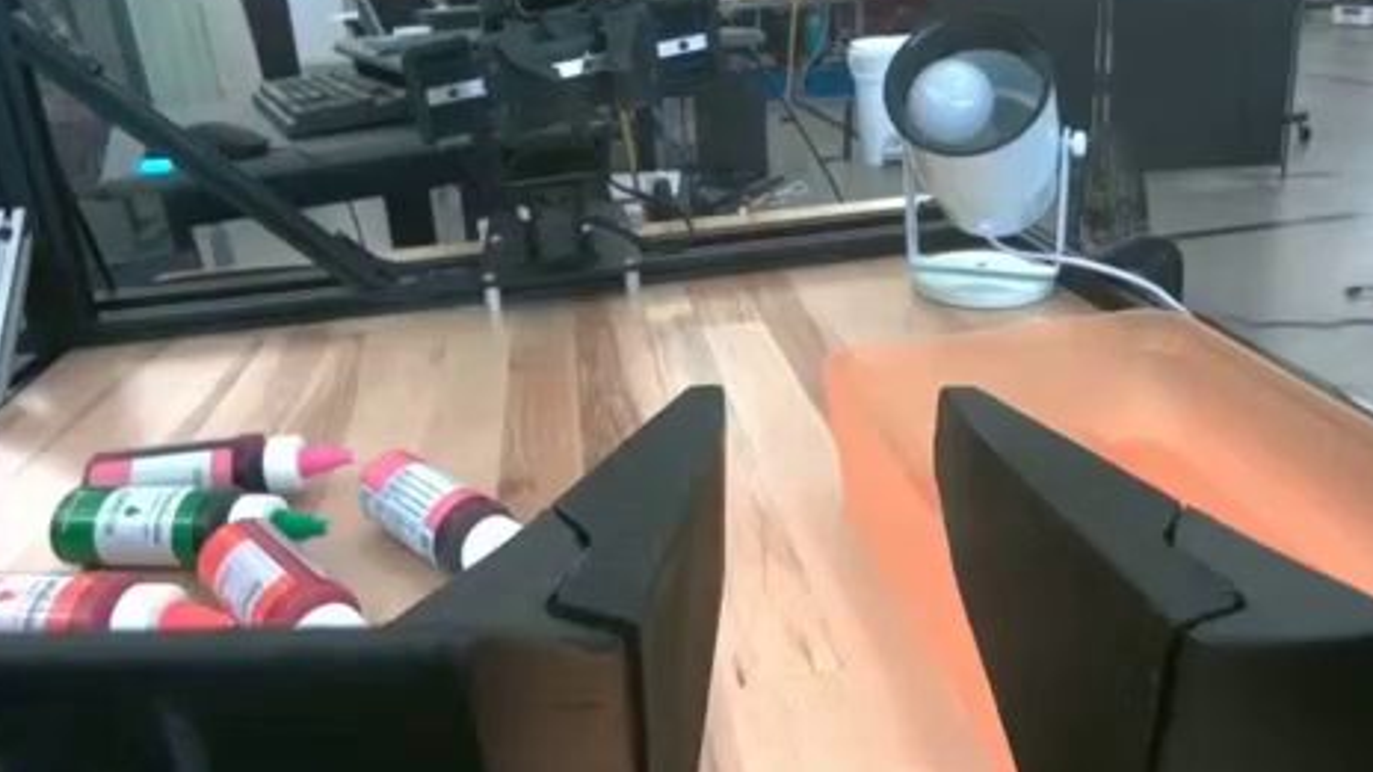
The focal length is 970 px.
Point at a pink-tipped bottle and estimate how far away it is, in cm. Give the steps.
Position in the image: (258, 462)
Opposite edges: (87, 464), (344, 464)
Span in pixels = 344 - 87 = 257 px
Physical span ≈ 11.7 cm
Distance from the camera = focal length × physical span / span in pixels = 970 × 11.7 / 257 = 44.2 cm
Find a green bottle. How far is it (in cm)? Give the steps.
Position in the image: (122, 527)
Opposite edges: (189, 489), (189, 566)
Span in pixels = 566 - 489 = 77 px
Physical span ≈ 3.3 cm
Distance from the camera = focal length × physical span / span in pixels = 970 × 3.3 / 77 = 41.6 cm
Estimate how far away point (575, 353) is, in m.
0.640
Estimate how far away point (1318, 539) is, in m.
0.391
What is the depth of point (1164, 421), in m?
0.459
